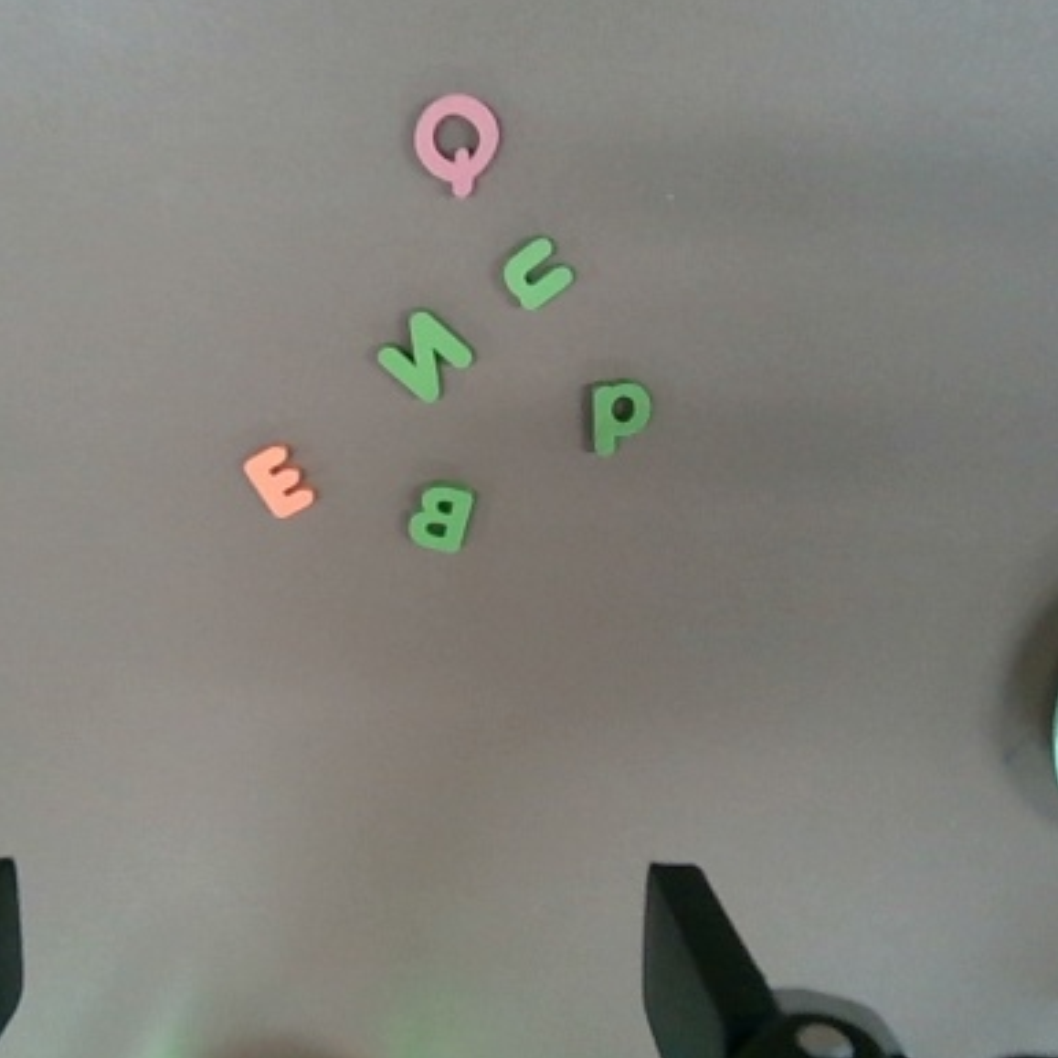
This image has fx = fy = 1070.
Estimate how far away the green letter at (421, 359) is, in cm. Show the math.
Real size ~ 2.9 cm
Endpoints: (403, 381), (448, 330)
Size in the image = sqrt((448 - 403)**2 + (381 - 330)**2) = 68 px
Distance = focal length * real size / size in the image = 1070 * 2.9 / 68 = 45.6 cm
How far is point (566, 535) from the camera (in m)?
0.499
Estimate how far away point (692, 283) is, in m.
0.451
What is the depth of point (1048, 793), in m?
0.557
